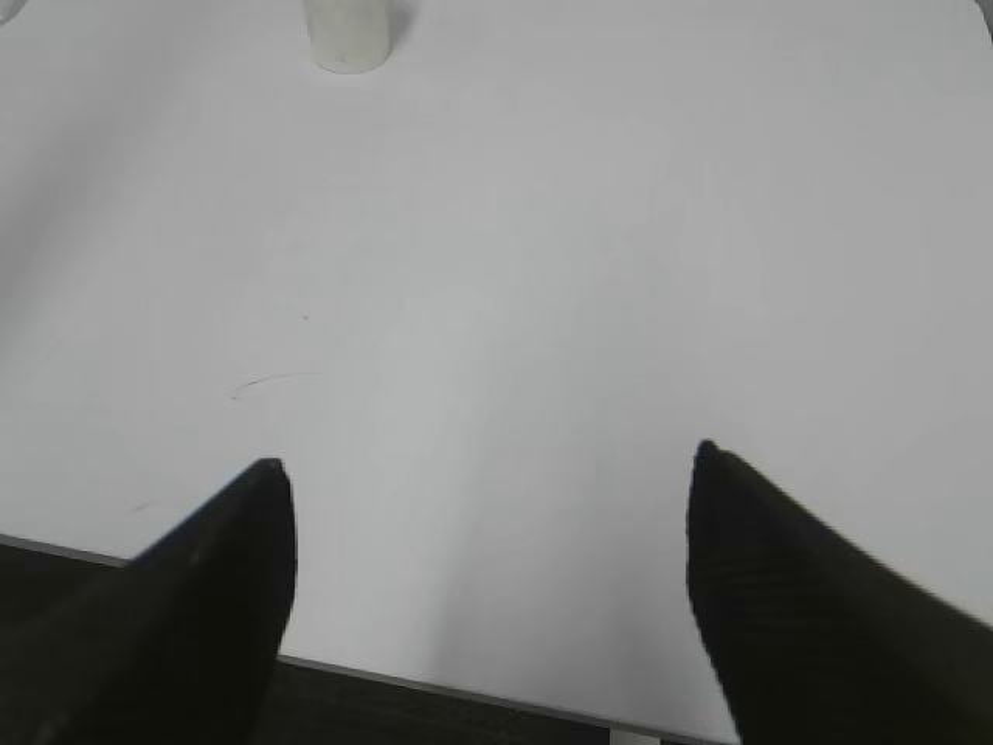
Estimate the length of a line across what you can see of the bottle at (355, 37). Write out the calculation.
True span ≈ 5.2 cm
Opposite edges: (311, 37), (388, 37)
Span in the image = 388 − 311 = 77 px
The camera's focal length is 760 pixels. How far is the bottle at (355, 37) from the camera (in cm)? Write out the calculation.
Distance from the camera = focal length × true span / span in the image = 760 × 5.2 / 77 = 51.3 cm
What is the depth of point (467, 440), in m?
0.374
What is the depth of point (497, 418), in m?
0.382
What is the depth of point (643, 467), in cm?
37.1
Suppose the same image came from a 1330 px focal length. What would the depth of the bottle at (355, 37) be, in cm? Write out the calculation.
Distance from the camera = focal length × true span / span in the image = 1330 × 5.2 / 77 = 89.8 cm
